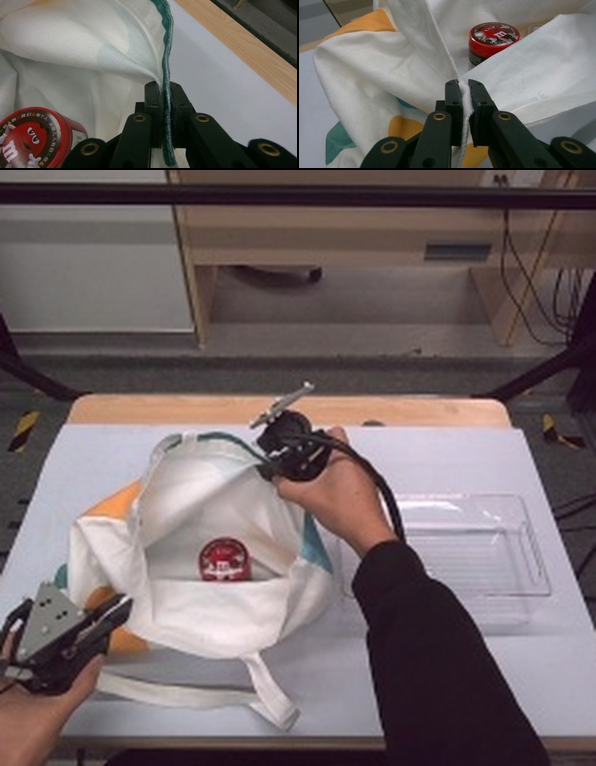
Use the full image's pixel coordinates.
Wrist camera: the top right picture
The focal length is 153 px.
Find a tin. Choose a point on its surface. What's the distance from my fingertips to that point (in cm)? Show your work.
Where the fingertips would meet: at (460, 94), depth ≈ 11.4 cm
Tin: at (493, 40), depth ≈ 18.3 cm
Ahead = object depth - fingertip depth = 18.3 - 11.4 = 6.9 cm
Right of the fingertips ≈ 4.5 cm
Down from the fingertips ≈ -6.0 cm
Total distance = sqrt(ahead^2 + right^2 + down^2) = sqrt(6.9^2 + 4.5^2 + (-6.0)^2) = 10.2 cm
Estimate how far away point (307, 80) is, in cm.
27.9
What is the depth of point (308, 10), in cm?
102.7
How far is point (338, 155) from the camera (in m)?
0.17
